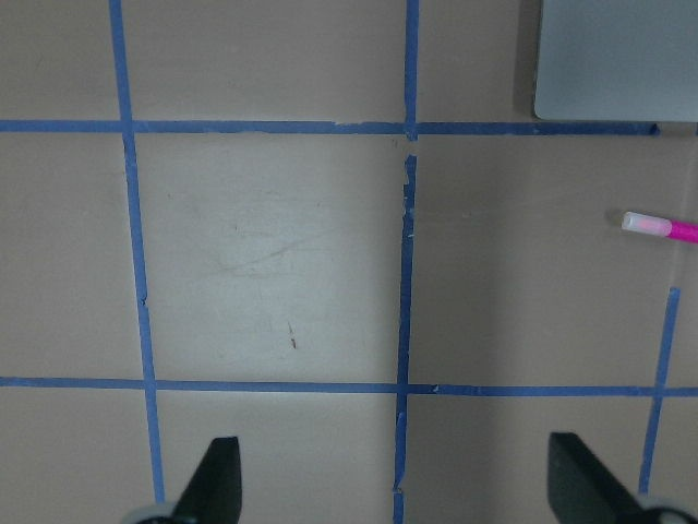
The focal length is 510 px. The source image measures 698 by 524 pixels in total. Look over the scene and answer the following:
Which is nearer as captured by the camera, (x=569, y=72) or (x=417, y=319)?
(x=569, y=72)

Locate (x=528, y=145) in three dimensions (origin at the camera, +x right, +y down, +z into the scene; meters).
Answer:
(0.149, -0.100, 0.427)

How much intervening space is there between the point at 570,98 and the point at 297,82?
22.4 cm

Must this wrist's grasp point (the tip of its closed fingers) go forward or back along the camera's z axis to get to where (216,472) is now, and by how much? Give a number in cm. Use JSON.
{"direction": "back", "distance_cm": 3.6}

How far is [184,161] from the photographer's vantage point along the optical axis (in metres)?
0.436

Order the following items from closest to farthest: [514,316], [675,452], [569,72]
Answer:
1. [569,72]
2. [514,316]
3. [675,452]

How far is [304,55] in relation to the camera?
41.4 centimetres

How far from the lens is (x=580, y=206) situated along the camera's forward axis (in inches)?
17.27

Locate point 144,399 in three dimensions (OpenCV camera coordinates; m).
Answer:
(-0.202, 0.131, 0.492)

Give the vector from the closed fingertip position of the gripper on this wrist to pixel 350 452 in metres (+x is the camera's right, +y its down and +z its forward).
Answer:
(-0.014, 0.129, 0.341)

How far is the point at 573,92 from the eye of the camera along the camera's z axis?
1.343ft

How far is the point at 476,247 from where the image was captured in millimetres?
450

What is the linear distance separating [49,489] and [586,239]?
581 mm

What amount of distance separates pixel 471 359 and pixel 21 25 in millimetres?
482

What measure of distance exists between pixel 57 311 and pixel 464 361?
38.3 centimetres

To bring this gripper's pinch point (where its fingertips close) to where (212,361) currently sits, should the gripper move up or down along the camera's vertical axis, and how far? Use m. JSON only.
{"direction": "down", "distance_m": 0.036}

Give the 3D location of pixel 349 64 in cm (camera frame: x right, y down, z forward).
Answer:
(-0.2, -16.3, 41.5)

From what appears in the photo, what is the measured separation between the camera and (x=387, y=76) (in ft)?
1.368

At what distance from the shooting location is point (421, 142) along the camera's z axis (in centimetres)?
42.9

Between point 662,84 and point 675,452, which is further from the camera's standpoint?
point 675,452

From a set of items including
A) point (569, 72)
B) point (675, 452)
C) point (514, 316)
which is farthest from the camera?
point (675, 452)

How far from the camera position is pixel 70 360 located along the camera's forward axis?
48.3 centimetres

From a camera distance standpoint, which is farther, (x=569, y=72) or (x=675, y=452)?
(x=675, y=452)

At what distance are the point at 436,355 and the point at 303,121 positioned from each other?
243 millimetres

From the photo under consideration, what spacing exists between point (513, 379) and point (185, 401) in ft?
1.034

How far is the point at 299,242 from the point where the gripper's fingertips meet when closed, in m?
0.307

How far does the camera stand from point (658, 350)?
469mm
